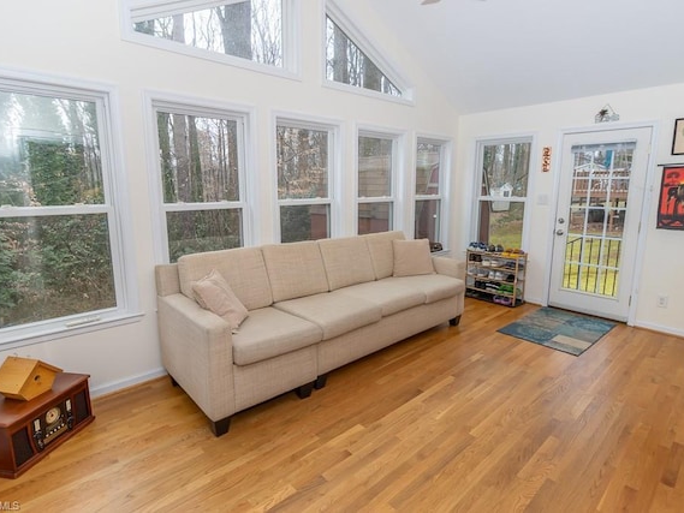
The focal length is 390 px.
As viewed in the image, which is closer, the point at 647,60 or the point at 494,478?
the point at 494,478

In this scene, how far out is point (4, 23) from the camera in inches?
80.9

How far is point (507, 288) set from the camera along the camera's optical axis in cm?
450

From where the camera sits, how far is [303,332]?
2.44 m

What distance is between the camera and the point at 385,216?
175 inches

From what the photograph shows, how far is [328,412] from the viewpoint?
7.93 ft

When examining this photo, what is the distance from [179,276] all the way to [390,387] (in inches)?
65.6

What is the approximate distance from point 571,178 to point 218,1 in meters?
3.80

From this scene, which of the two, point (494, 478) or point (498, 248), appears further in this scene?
point (498, 248)

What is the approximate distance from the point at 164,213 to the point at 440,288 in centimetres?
235

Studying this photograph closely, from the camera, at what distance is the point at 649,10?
281cm

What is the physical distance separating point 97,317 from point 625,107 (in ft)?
16.0

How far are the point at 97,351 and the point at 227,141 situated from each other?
5.81 ft

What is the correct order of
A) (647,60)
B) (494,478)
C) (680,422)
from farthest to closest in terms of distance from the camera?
(647,60), (680,422), (494,478)

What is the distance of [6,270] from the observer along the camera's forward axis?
2284mm

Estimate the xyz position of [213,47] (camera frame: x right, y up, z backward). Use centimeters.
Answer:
(-96, 156, -290)

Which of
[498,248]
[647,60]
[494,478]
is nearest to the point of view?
[494,478]

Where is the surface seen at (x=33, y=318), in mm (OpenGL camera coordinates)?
(-1891, -384, -2402)

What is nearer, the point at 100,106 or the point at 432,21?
the point at 100,106

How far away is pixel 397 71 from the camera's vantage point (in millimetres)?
4129

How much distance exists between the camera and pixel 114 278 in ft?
8.73

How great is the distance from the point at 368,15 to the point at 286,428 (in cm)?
376

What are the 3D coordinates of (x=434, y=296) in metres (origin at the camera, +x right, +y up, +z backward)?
(0.82, -0.35, -3.40)
